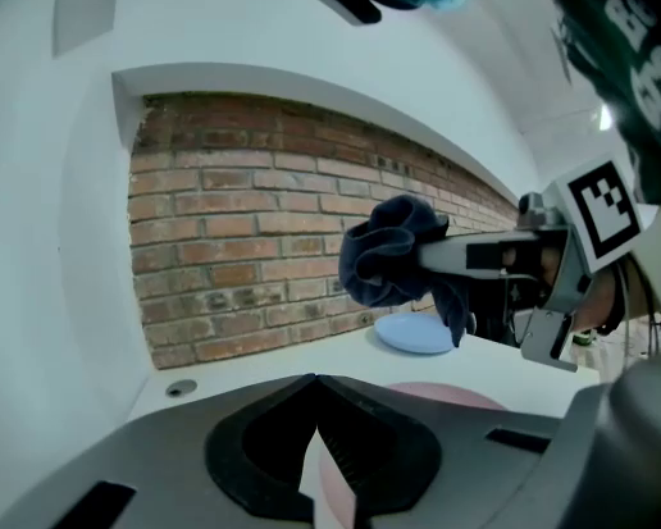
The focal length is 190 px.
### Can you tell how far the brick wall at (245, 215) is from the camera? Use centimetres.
approximately 42.8 centimetres

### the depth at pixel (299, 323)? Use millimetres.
approximately 491 millimetres

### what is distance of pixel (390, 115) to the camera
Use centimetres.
approximately 51.3 centimetres

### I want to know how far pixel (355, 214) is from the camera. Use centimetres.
approximately 58.3 centimetres

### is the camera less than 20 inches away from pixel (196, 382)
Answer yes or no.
yes

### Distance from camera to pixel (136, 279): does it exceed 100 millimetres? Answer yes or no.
yes

